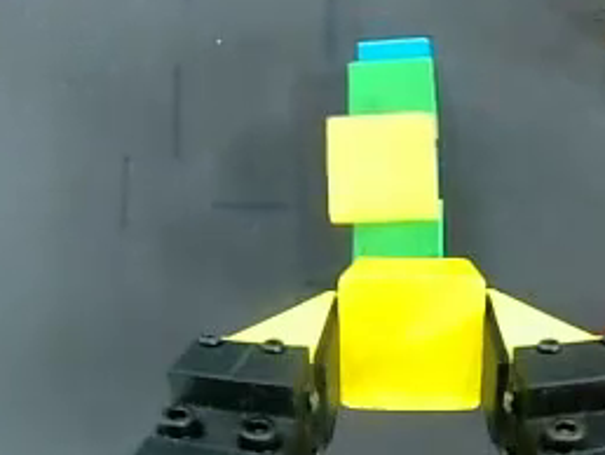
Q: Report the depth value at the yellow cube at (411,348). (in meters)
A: 0.107 meters
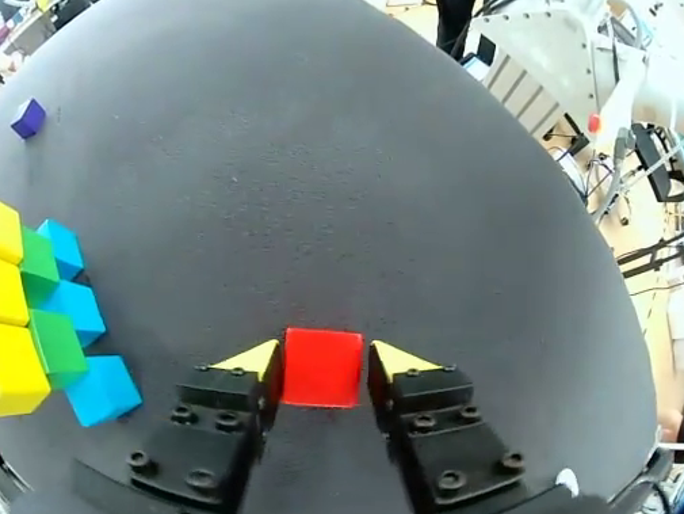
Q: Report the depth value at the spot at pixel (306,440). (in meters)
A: 0.120 meters
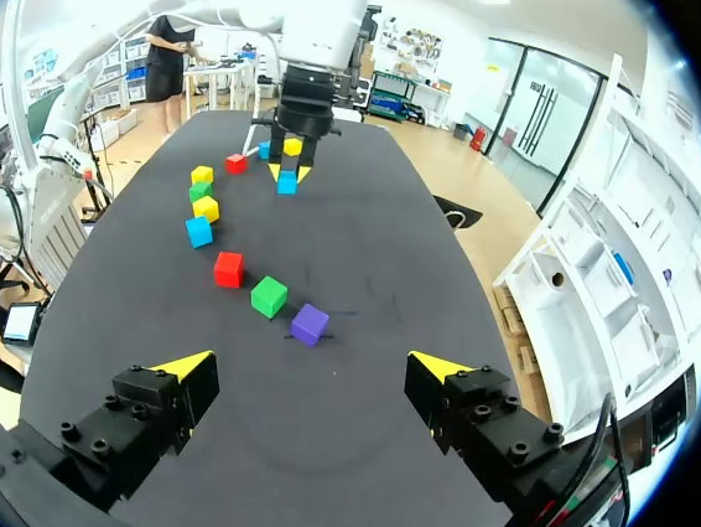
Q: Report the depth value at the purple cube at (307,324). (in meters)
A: 0.260 meters
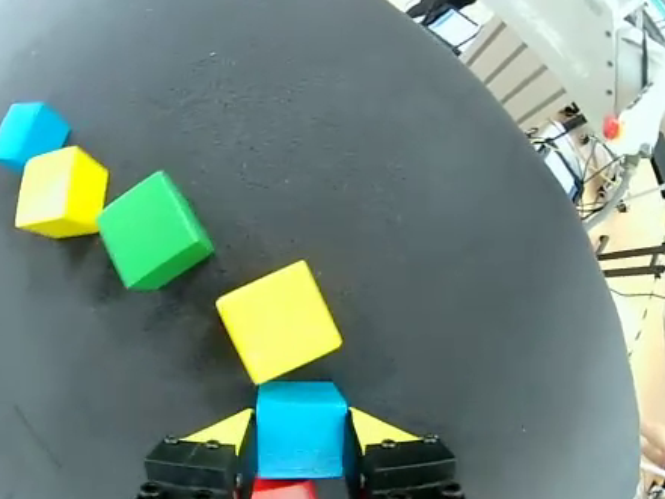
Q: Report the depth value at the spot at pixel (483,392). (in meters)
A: 0.136 meters
